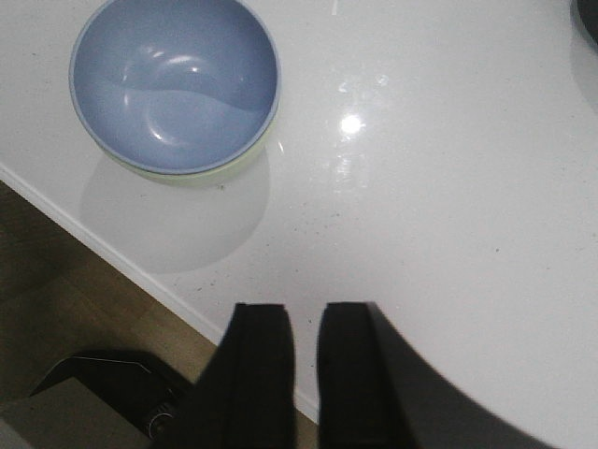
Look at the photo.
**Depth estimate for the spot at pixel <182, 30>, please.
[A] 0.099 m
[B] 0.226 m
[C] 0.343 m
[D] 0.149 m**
C

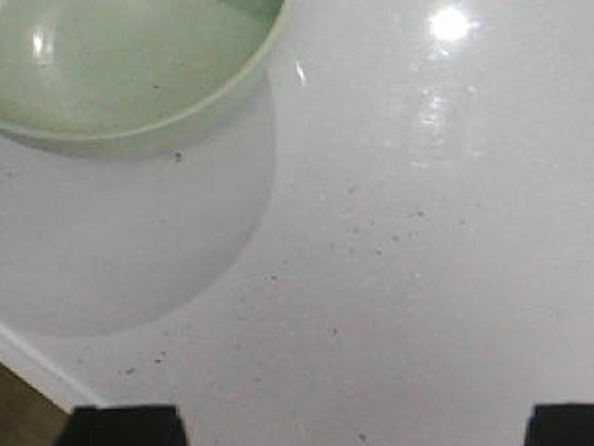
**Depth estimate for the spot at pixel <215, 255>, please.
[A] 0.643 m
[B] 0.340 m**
B

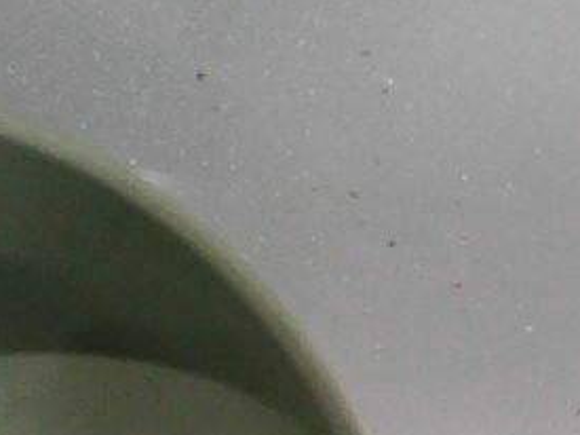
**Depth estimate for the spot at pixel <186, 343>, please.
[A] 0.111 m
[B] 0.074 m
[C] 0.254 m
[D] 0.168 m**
D

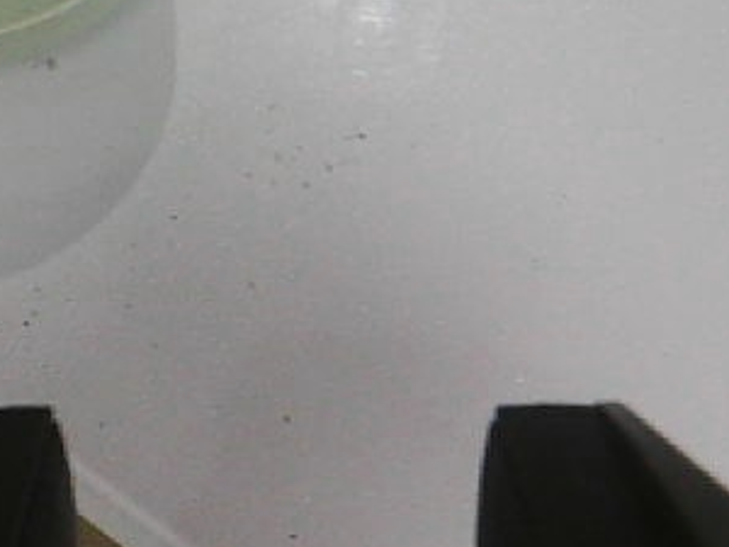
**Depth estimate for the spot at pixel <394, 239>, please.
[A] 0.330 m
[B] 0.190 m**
A

